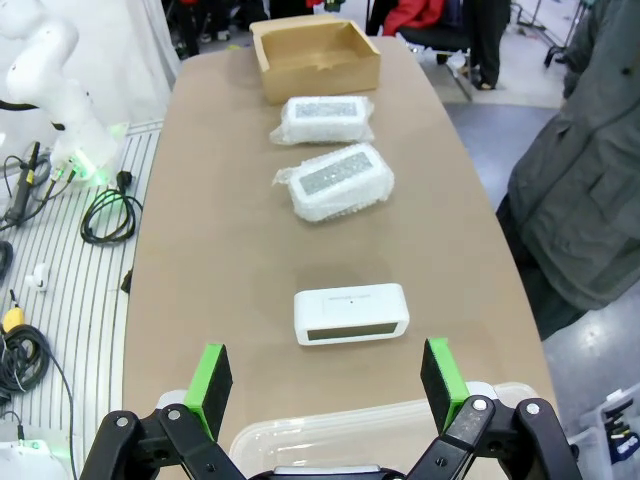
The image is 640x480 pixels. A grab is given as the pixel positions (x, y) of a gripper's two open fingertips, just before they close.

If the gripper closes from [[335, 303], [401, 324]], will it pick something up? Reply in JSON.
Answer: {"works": false, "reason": "too_narrow"}

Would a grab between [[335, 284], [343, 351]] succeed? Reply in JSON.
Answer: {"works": true}

